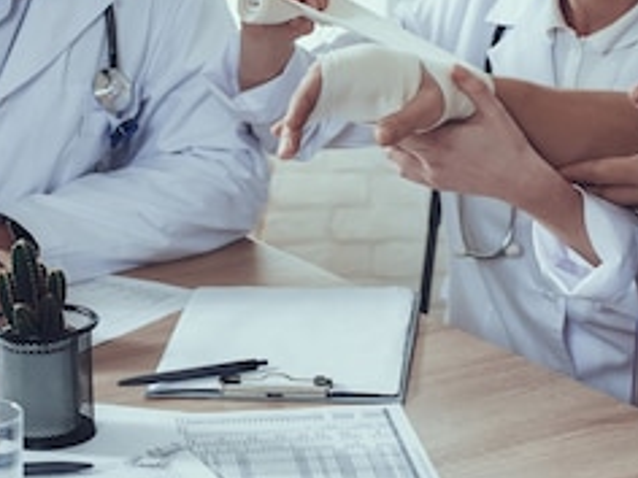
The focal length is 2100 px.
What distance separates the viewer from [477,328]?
104 inches

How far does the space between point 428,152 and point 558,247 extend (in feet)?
0.63

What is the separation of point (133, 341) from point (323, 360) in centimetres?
21

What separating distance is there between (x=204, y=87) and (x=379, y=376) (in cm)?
65

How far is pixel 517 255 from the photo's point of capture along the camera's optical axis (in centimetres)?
258

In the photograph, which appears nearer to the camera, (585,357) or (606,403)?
(606,403)

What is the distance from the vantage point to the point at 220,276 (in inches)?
96.3

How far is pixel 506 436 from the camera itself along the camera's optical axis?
193cm

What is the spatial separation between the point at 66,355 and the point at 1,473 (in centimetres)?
28

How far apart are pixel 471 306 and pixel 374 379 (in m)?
0.60

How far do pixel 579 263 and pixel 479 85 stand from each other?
0.23 m

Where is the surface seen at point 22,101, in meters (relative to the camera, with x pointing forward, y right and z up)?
(2.52, -0.35, 0.16)

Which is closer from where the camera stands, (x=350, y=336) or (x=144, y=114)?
(x=350, y=336)

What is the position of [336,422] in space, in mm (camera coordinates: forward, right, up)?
(1971, 17, -171)

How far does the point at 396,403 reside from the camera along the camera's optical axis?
2014mm

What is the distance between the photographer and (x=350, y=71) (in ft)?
7.36

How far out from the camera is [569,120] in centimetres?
242

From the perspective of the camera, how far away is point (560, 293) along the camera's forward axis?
2.51m

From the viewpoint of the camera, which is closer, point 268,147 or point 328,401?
point 328,401

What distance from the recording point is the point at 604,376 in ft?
8.29

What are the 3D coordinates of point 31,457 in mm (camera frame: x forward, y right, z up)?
(1869, -252, -191)
